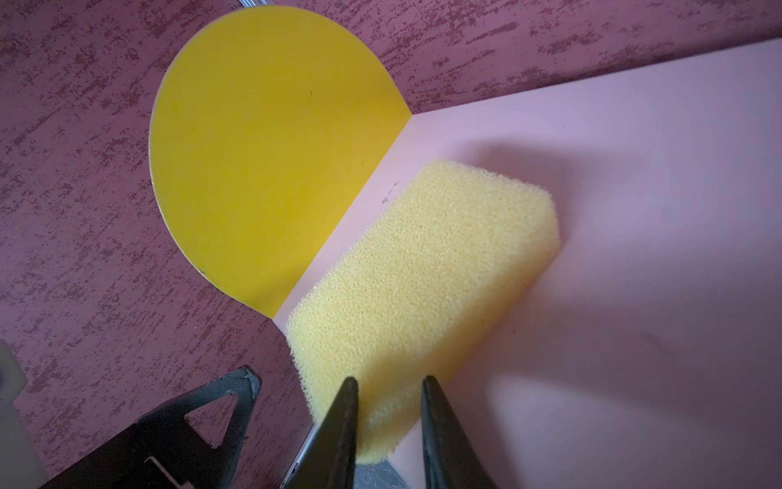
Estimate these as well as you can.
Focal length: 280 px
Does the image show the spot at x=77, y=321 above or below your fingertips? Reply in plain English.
The spot at x=77, y=321 appears above the fingertips in the image.
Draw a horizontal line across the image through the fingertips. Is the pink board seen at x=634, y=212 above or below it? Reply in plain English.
In the image, the pink board seen at x=634, y=212 is above the fingertips.
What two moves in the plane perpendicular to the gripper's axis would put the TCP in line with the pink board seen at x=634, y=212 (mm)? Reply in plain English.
Aligning the claw with the pink board seen at x=634, y=212 in the gripper's frame takes 93 mm to the right and 50 mm up.
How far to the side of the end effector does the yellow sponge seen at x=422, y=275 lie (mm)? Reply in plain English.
For the yellow sponge seen at x=422, y=275: 15 mm to the right.
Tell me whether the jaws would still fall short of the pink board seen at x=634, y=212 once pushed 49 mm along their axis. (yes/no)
No
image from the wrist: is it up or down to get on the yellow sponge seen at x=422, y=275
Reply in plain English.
Nudge it up.
